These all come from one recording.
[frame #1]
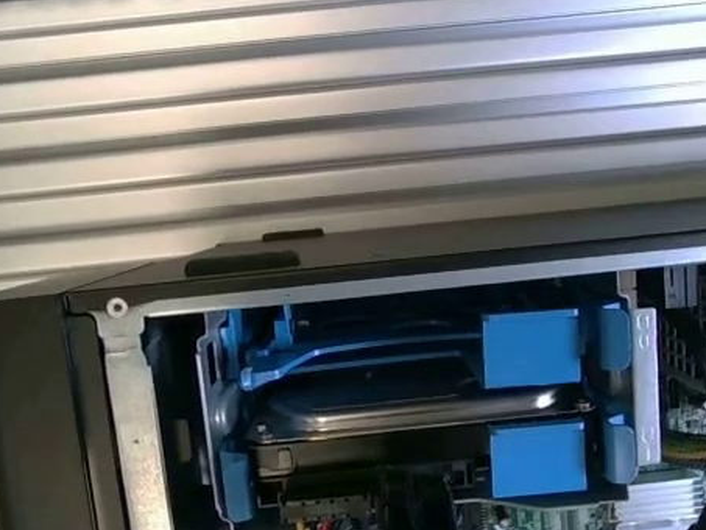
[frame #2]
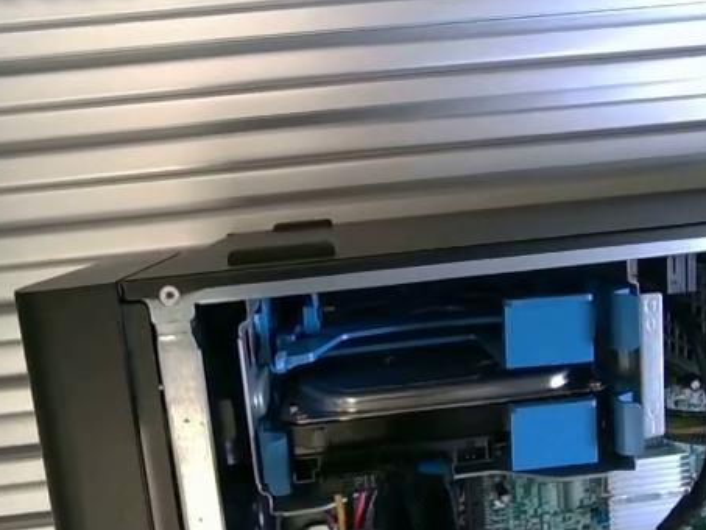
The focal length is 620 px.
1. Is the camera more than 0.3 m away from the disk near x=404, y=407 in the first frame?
No.
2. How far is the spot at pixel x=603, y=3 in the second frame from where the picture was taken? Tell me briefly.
Somewhere near 0.32 m.
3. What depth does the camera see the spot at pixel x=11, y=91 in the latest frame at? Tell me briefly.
Approximately 0.32 m.
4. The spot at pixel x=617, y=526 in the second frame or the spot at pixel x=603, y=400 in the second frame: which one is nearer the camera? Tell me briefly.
Closer: the spot at pixel x=603, y=400 in the second frame
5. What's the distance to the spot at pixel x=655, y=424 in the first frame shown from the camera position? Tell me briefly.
The depth is 0.17 m.
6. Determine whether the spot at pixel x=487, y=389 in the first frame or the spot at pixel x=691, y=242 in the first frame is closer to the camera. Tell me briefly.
The spot at pixel x=691, y=242 in the first frame, it seems.
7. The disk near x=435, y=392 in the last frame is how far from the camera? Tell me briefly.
0.19 m, roughly.
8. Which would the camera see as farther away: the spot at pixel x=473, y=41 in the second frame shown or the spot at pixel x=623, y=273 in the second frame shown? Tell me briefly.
My answer is the spot at pixel x=473, y=41 in the second frame shown.
